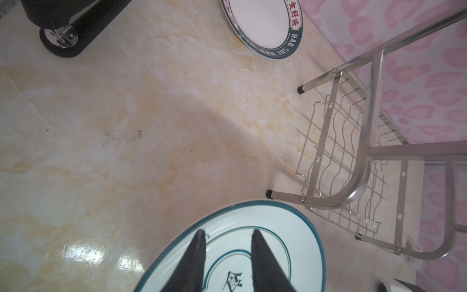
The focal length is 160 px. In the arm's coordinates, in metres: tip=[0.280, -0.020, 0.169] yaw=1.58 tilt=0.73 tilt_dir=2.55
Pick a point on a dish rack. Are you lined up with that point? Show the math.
Dish rack: pixel (341, 168)
Going straight down, the gripper lands at: (207, 224)
Gap right in the picture ≈ 0.410 m
Gap up in the picture ≈ 0.031 m
Picture right, in the arm's axes = (cos(yaw), sin(yaw)) = (cos(1.58), sin(1.58)) = (-0.009, 1.000)
Picture up, in the arm's axes = (-sin(yaw), cos(yaw)) = (-1.000, -0.009)
Move = gap right × picture right + gap up × picture up = 0.410 × (-0.009, 1.000) + 0.031 × (-1.000, -0.009) = (-0.035, 0.410) m
Goal = tip + move = (0.280, -0.020) + (-0.035, 0.410) = (0.245, 0.390) m
Length of the move = √((-0.035)² + 0.410²) = 0.411 m
Lined up (within 0.02 m)? 0.411 ≥ 0.02, so no
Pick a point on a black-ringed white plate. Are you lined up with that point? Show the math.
Black-ringed white plate: pixel (266, 23)
Going straight down, the gripper lands at: (207, 224)
Gap right in the picture ≈ 0.169 m
Gap up in the picture ≈ 0.311 m
Picture right, in the arm's axes = (cos(yaw), sin(yaw)) = (cos(1.58), sin(1.58)) = (-0.009, 1.000)
Picture up, in the arm's axes = (-sin(yaw), cos(yaw)) = (-1.000, -0.009)
Move = gap right × picture right + gap up × picture up = 0.169 × (-0.009, 1.000) + 0.311 × (-1.000, -0.009) = (-0.313, 0.166) m
Goal = tip + move = (0.280, -0.020) + (-0.313, 0.166) = (-0.033, 0.146) m
Length of the move = √((-0.313)² + 0.166²) = 0.354 m
Lined up (within 0.02 m)? 0.354 ≥ 0.02, so no
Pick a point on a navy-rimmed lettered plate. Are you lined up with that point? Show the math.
Navy-rimmed lettered plate: pixel (287, 230)
Going straight down, the gripper lands at: (207, 224)
Gap right in the picture ≈ 0.087 m
Gap up in the picture ≈ -0.021 m
Picture right, in the arm's axes = (cos(yaw), sin(yaw)) = (cos(1.58), sin(1.58)) = (-0.009, 1.000)
Picture up, in the arm's axes = (-sin(yaw), cos(yaw)) = (-1.000, -0.009)
Move = gap right × picture right + gap up × picture up = 0.087 × (-0.009, 1.000) + (-0.021) × (-1.000, -0.009) = (0.020, 0.087) m
Goal = tip + move = (0.280, -0.020) + (0.020, 0.087) = (0.300, 0.067) m
Length of the move = √(0.020² + 0.087²) = 0.089 m
Lined up (within 0.02 m)? 0.089 ≥ 0.02, so no
